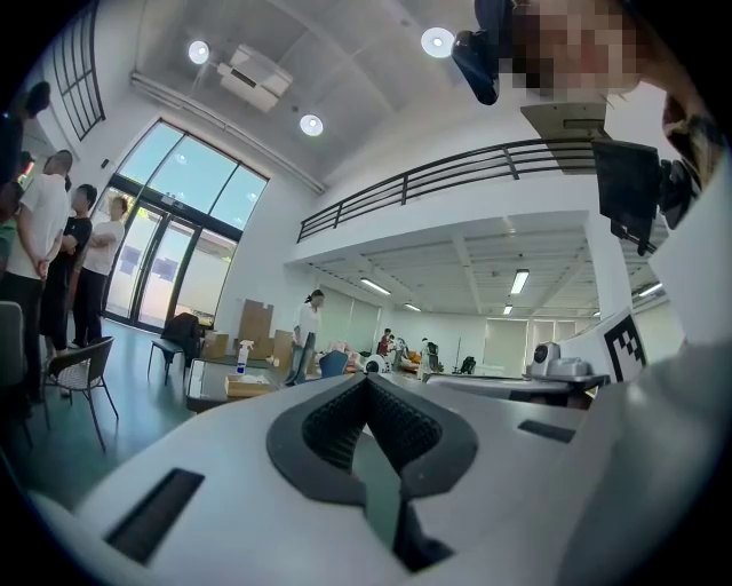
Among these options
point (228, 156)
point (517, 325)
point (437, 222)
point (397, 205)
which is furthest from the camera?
point (517, 325)

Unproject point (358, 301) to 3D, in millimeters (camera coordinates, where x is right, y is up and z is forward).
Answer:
(-174, -434, 6282)

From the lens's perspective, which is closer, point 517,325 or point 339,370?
point 339,370

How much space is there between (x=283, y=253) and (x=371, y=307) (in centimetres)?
390.6

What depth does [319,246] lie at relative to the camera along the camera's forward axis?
3.108m

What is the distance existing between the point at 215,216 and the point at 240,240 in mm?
823

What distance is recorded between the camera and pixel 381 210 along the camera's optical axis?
8.486 ft

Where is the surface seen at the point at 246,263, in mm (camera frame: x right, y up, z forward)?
(-2614, 582, 3413)

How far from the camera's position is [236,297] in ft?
10.589

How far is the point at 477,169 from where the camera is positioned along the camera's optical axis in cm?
178.2

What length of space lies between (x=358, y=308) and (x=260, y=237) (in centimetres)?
398.2

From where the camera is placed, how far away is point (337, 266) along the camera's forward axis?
4265 millimetres

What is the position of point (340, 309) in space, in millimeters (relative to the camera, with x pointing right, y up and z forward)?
(-754, -650, 5577)

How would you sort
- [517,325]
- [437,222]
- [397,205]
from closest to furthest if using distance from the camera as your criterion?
[437,222] → [397,205] → [517,325]

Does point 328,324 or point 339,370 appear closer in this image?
point 339,370

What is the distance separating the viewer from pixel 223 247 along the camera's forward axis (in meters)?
3.154

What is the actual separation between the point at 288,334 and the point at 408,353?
4.557m

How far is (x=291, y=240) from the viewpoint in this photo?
4192 mm

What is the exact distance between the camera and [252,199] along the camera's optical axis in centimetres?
357.6

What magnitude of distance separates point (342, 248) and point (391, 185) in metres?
1.414

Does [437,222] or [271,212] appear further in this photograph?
[271,212]

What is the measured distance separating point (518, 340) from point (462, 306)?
2.351 m

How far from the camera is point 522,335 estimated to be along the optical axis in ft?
14.661
